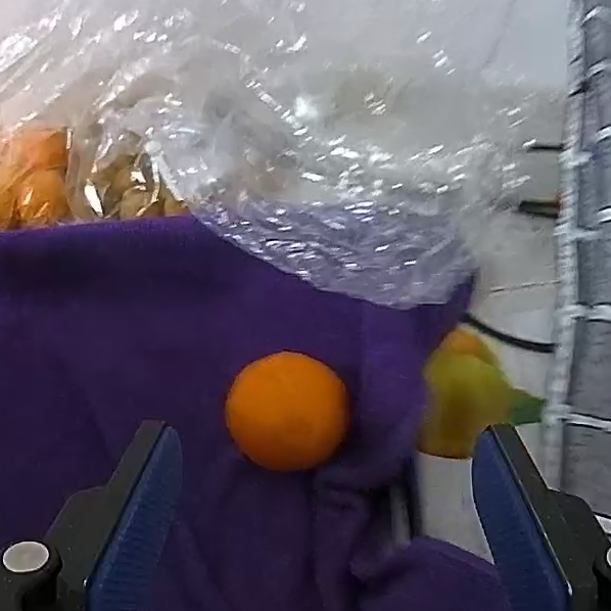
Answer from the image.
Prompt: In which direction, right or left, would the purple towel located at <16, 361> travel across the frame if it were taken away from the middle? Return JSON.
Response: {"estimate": "left"}

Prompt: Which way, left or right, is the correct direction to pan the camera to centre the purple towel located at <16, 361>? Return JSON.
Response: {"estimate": "left"}

